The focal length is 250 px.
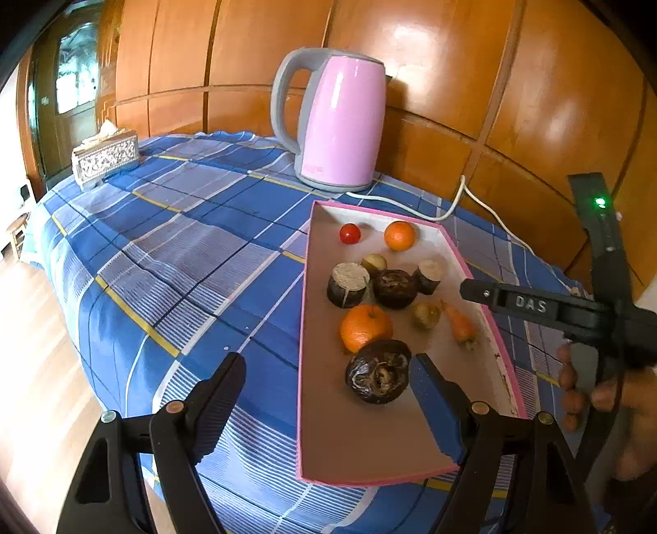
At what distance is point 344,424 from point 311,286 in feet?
0.43

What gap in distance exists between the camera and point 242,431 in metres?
0.15

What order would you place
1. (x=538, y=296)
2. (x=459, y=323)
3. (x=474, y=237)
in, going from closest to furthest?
(x=538, y=296) → (x=459, y=323) → (x=474, y=237)

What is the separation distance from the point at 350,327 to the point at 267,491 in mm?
137

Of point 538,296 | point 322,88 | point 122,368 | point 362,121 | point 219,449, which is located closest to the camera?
point 538,296

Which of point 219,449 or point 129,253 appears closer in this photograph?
point 219,449

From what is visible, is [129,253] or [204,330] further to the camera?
[129,253]

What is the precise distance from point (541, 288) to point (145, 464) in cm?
61.0

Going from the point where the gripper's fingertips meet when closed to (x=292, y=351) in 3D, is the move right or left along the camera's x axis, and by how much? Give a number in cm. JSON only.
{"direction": "left", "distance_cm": 2.6}

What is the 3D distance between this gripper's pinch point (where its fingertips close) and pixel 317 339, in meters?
0.07

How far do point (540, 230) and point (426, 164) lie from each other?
32.7 centimetres

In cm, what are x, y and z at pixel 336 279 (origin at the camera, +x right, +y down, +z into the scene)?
(0.9, -0.5, 21.9)

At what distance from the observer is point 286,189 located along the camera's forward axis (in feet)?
1.27

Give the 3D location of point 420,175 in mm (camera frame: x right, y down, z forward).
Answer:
(214, -251, 504)

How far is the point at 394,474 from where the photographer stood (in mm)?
133

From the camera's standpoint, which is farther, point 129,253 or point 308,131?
point 308,131

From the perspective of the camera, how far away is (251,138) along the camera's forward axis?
58.4cm

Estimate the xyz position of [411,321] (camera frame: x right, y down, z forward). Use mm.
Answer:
(83, 35, 233)

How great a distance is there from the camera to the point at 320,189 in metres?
0.41

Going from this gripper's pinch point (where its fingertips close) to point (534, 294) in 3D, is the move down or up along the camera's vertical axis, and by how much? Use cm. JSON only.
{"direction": "up", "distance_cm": 3.0}

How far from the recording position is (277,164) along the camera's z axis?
46.8cm

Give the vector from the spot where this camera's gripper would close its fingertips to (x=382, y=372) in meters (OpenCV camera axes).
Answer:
(0.037, 0.021, 0.025)

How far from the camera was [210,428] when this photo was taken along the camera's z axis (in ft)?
0.23

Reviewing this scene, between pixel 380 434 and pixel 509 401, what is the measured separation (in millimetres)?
126

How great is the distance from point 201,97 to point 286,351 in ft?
2.71

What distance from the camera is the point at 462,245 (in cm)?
37.4

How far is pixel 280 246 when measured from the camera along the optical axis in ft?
0.93
